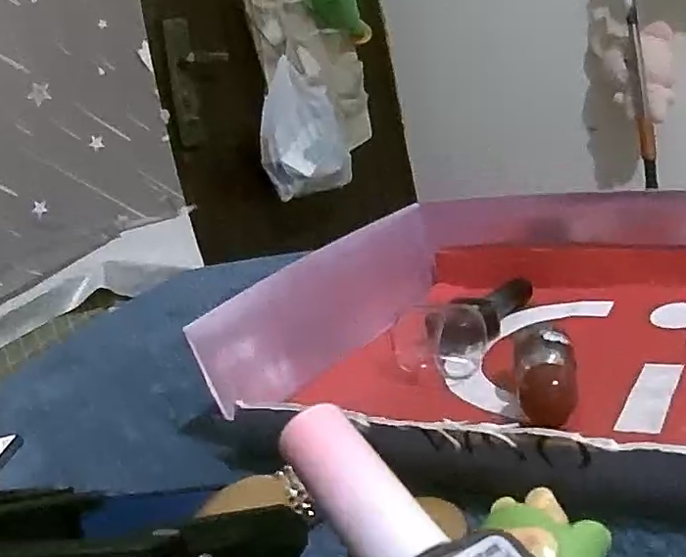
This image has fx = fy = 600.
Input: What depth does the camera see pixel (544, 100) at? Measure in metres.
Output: 1.444 m.
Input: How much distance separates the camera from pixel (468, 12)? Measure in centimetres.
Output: 147.4 cm.
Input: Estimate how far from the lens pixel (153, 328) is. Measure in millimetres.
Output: 580 mm.
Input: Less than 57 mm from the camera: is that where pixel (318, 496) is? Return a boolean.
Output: False
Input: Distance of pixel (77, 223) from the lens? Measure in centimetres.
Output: 87.0 cm.
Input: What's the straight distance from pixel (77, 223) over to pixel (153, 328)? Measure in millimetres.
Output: 393 mm.
